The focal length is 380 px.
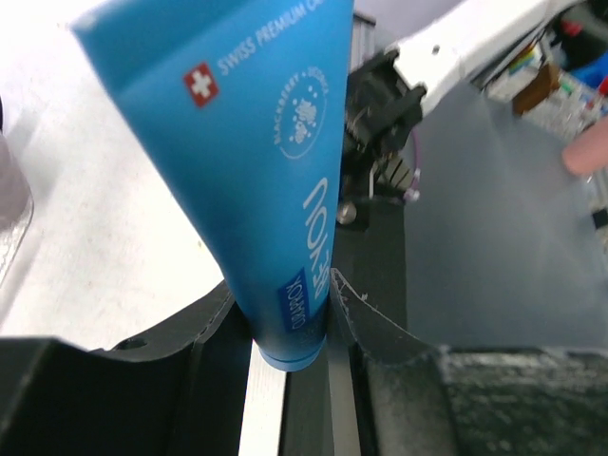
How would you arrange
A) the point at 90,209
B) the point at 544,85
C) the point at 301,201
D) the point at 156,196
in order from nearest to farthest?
the point at 301,201 → the point at 90,209 → the point at 156,196 → the point at 544,85

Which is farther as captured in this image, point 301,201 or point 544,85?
point 544,85

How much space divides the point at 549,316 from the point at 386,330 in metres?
0.542

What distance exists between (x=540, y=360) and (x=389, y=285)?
0.416 metres

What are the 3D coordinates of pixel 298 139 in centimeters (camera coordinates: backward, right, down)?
(-5.9, -0.1, -1.5)

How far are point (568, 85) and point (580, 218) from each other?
25.0 centimetres

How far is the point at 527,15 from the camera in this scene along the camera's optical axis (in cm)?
32.2

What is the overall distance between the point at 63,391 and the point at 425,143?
1.922 ft

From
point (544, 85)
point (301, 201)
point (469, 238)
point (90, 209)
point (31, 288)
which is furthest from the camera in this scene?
point (544, 85)

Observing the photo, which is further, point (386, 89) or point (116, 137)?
point (116, 137)

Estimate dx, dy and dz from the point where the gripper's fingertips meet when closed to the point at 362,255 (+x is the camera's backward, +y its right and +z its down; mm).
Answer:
(-294, 77, 10)

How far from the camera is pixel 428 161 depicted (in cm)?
54.9

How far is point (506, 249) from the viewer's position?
0.530 m

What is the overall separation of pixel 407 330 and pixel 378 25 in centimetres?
51.6

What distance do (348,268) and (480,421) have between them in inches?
15.84

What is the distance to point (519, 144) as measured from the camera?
0.638m

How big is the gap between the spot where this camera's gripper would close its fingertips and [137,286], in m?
0.251

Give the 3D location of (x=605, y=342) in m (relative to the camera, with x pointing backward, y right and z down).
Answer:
(-0.525, 0.432, 0.157)

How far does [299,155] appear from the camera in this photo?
0.061m

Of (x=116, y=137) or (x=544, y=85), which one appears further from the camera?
(x=544, y=85)

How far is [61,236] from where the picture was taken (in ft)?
1.125

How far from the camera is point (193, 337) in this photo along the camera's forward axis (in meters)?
0.078

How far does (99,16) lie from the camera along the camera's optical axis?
0.038 m

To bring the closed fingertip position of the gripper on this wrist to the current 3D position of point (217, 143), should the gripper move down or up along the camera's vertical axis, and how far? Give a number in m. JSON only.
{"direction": "up", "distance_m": 0.029}

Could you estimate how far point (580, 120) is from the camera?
27.83 inches

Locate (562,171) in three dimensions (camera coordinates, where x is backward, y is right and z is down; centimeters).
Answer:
(-65.2, 46.0, -10.7)

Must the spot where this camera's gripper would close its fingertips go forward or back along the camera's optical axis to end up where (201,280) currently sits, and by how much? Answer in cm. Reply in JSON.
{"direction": "forward", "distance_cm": 22.1}
